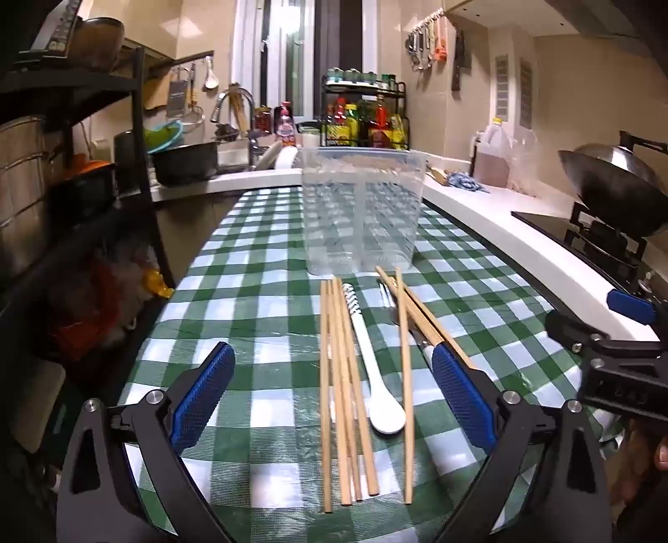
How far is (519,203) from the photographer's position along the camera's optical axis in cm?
54.7

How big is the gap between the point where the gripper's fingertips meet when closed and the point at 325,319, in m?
0.116

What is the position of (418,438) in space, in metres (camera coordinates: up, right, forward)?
(-0.112, 0.056, 0.140)

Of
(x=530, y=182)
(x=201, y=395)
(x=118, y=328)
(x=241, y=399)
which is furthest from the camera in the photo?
(x=530, y=182)

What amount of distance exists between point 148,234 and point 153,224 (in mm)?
40

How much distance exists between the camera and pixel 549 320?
0.756 ft

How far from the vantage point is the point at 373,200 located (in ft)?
0.931

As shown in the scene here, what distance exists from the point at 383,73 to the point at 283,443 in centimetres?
148.4

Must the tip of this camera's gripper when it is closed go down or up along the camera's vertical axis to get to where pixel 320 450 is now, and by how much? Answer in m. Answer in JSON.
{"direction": "down", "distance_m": 0.080}

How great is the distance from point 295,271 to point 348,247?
0.075m

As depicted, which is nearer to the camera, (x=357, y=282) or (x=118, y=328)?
(x=357, y=282)

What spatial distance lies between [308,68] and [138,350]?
1.451 meters

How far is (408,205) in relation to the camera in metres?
0.298

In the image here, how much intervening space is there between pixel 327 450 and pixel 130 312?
0.808 m

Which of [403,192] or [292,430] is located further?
[403,192]

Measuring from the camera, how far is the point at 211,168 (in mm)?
663

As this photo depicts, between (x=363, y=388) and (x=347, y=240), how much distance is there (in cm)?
17.6

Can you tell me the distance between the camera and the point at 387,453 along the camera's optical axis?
0.132m

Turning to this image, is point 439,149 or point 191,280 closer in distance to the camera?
point 191,280

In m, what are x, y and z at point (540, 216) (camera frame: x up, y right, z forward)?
(0.119, 0.448, 0.418)

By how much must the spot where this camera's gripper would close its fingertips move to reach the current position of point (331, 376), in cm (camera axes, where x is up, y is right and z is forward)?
(-4.8, -0.2, 6.0)

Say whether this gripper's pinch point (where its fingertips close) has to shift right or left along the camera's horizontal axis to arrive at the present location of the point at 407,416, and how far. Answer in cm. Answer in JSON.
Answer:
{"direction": "right", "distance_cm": 4.9}

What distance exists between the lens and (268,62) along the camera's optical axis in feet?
3.271

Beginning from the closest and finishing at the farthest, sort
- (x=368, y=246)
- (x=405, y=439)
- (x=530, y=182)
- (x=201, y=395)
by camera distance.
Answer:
(x=201, y=395) < (x=405, y=439) < (x=368, y=246) < (x=530, y=182)

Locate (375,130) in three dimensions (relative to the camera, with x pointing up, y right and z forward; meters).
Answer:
(0.645, 0.187, 1.041)

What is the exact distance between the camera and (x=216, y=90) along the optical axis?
946 mm

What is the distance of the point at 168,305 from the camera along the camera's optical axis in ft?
0.835
